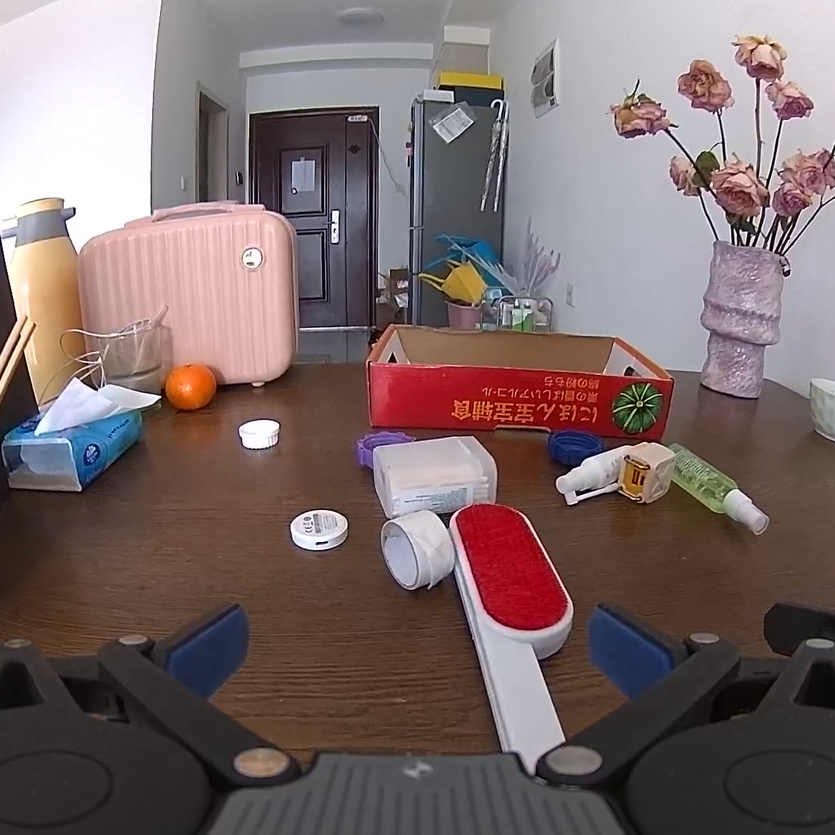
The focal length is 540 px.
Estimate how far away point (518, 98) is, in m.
2.40
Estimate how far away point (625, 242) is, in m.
1.50
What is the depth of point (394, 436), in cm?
49.0
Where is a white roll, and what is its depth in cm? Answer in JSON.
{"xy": [416, 546], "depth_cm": 30.0}
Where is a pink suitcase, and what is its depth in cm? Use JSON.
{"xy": [214, 262], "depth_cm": 59.9}
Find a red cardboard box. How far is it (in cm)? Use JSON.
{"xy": [428, 378], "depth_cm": 53.2}
